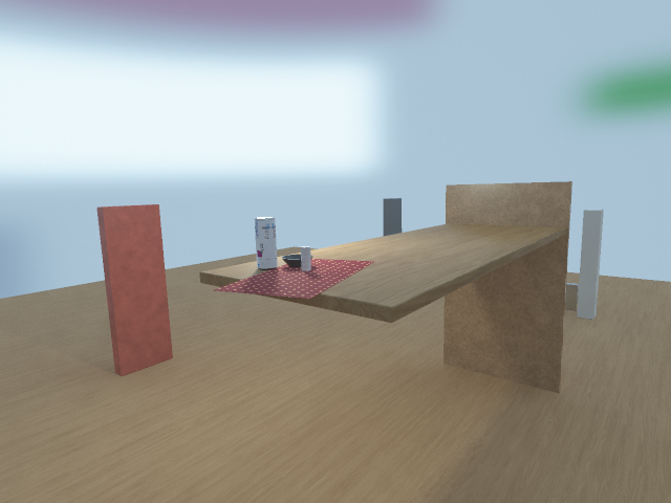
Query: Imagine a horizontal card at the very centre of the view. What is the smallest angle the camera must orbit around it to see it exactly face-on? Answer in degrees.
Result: 81
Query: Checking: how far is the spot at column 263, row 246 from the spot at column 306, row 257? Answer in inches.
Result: 5
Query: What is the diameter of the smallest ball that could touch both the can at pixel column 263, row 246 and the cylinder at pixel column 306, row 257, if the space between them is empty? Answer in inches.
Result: 3
